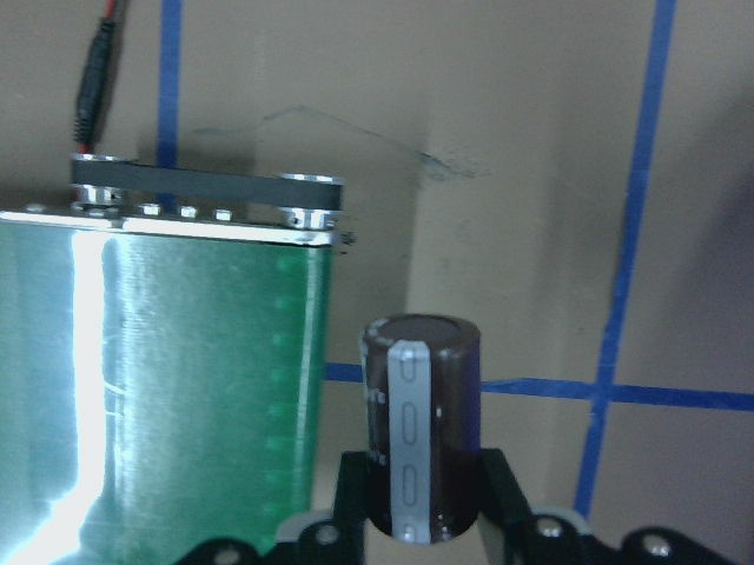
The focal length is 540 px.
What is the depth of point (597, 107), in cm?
27.1
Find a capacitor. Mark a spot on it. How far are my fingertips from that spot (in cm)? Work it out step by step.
Where the fingertips would meet: at (421, 483), depth ≈ 16.0 cm
Capacitor: at (420, 358), depth ≈ 12.9 cm
Ahead = object depth - fingertip depth = 12.9 - 16.0 = -3.1 cm
Right of the fingertips ≈ -0.2 cm
Down from the fingertips ≈ -4.1 cm
Straight-line distance = √(ahead² + right² + down²) = √((-3.1)² + (-0.2)² + (-4.1)²) = 5.1 cm
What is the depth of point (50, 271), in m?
0.22
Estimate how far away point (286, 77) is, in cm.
26.7
